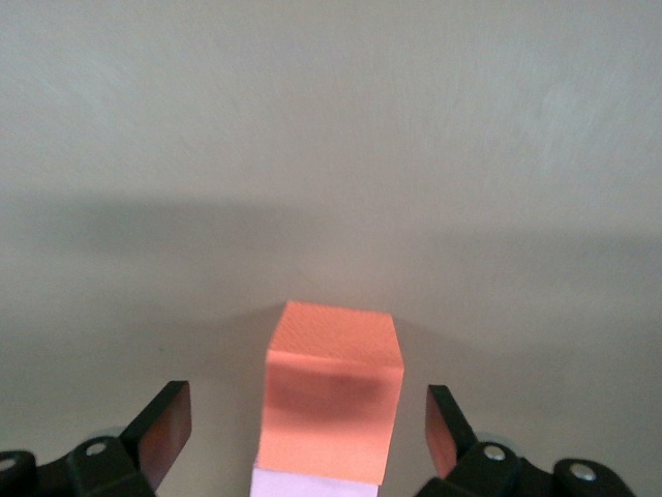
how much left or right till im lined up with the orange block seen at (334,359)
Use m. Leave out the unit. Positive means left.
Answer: -0.010
